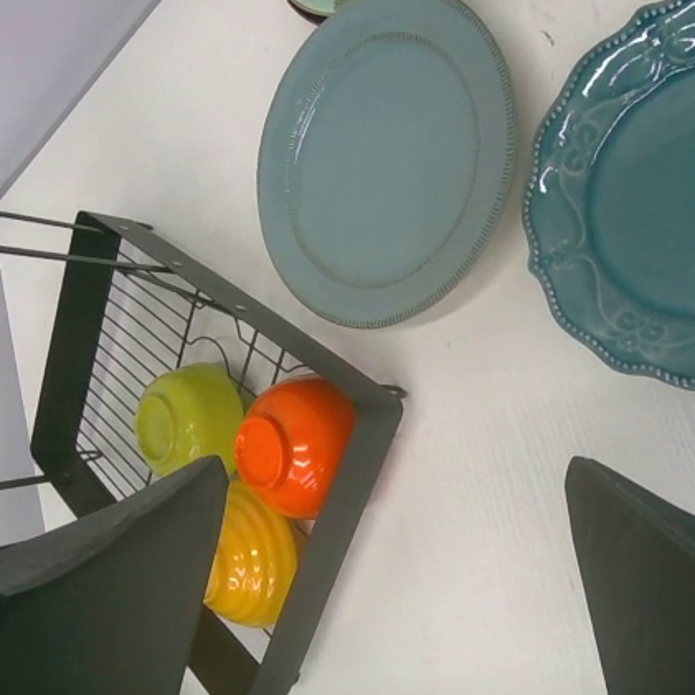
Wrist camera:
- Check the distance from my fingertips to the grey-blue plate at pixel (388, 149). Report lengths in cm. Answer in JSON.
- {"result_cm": 34.3}
